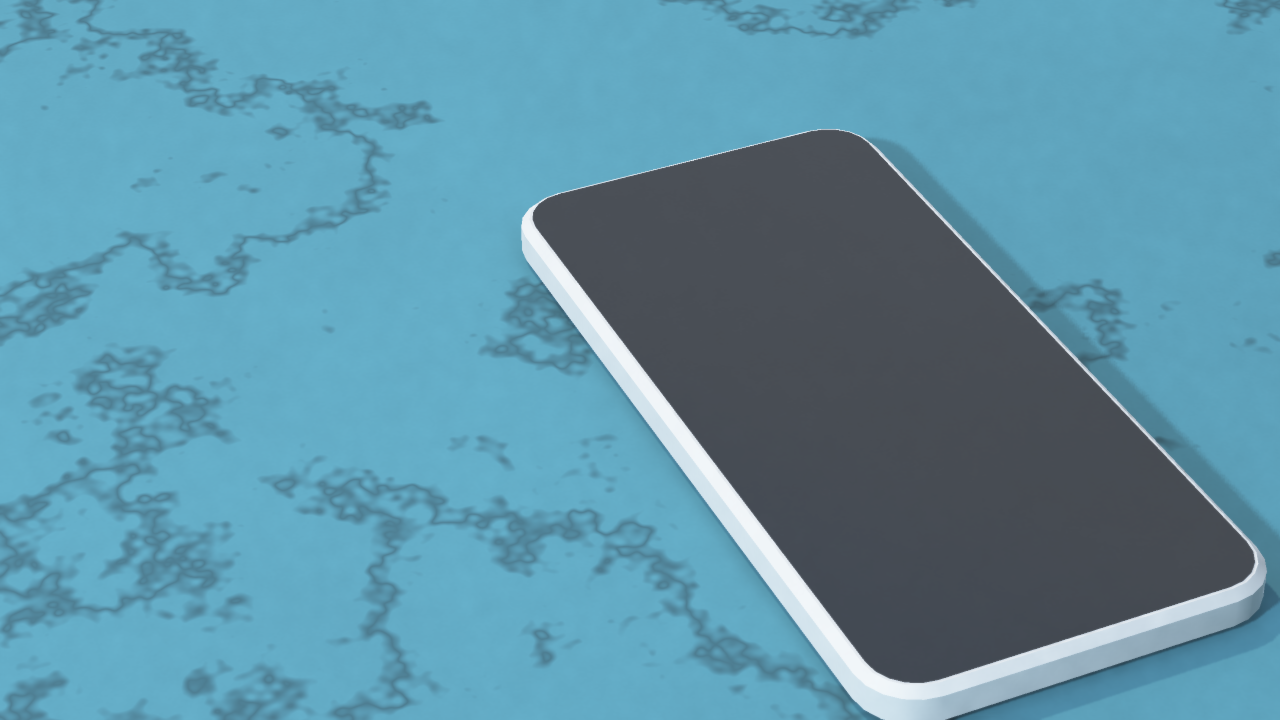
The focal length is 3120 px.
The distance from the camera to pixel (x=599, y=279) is 55 cm.
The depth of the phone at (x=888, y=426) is 51 cm.
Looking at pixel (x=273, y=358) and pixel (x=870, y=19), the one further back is pixel (x=870, y=19).
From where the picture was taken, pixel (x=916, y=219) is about 56 cm away.
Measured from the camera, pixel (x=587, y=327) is 54 cm away.
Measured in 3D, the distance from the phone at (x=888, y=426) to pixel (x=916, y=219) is 6 cm.
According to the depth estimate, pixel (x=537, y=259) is 56 cm from the camera.
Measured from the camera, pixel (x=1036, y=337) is 53 cm away.
